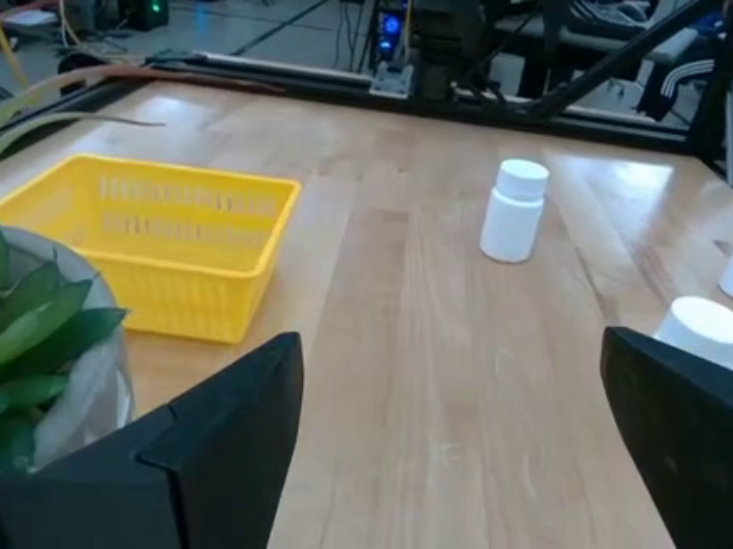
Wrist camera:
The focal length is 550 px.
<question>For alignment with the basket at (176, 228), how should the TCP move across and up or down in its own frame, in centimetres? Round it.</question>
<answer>Shift 16 centimetres to the left and 6 centimetres down.</answer>
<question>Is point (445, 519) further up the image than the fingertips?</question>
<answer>No.</answer>
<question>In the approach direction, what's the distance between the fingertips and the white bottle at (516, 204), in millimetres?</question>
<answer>285 millimetres.</answer>
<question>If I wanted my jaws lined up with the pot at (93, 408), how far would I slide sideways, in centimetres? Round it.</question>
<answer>From here, 7 centimetres to the left.</answer>
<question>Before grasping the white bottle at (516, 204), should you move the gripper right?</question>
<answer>yes</answer>
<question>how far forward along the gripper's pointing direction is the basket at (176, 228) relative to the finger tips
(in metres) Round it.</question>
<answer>About 0.25 metres, forward only.</answer>
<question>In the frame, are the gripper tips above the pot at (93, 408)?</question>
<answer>Yes.</answer>
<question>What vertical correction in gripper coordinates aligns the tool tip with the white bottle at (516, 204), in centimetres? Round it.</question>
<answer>Go 5 centimetres down.</answer>
